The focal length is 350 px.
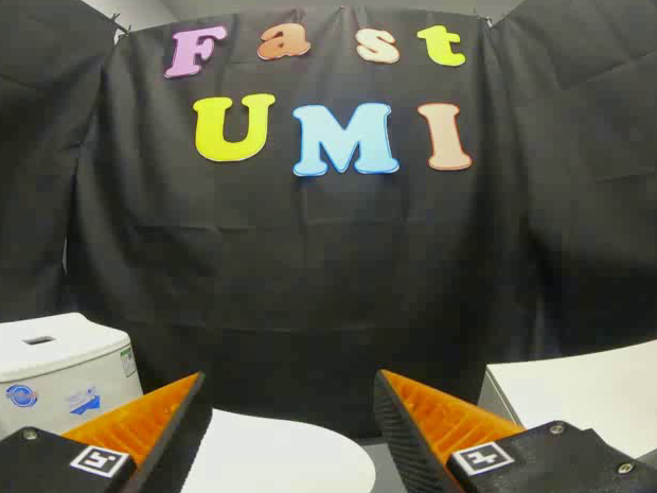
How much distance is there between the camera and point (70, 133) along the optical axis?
1104mm

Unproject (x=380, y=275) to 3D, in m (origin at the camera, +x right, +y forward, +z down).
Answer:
(0.176, 1.149, 0.110)

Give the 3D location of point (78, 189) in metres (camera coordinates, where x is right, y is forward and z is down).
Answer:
(-0.998, 1.118, -0.255)

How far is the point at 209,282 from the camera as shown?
1.133 metres

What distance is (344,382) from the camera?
1104mm

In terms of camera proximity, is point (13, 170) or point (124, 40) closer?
point (13, 170)

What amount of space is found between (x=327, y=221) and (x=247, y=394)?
0.750m

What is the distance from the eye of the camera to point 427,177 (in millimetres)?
1195

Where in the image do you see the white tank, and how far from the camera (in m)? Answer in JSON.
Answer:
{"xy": [41, 371], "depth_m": 0.353}

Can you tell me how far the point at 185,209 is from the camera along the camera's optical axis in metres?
1.166

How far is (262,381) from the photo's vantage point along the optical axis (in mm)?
1094

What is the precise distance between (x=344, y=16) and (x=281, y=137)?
2.770 feet

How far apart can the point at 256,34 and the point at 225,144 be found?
701mm

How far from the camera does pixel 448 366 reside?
3.714 ft

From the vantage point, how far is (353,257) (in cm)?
115.4

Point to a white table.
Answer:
[619, 388]

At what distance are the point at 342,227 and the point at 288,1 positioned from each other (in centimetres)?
262.6

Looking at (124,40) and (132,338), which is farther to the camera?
(124,40)
